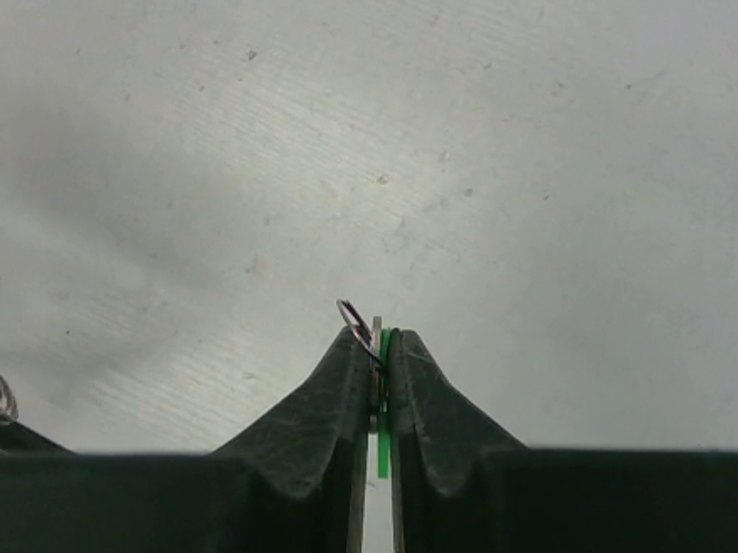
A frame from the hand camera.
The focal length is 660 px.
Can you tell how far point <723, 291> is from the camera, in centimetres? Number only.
31.4
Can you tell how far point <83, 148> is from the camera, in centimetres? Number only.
34.5
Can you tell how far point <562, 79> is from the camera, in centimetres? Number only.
32.4
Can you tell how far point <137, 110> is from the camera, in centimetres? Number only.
34.3
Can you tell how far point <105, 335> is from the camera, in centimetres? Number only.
34.0
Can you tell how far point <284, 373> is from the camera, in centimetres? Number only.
33.1
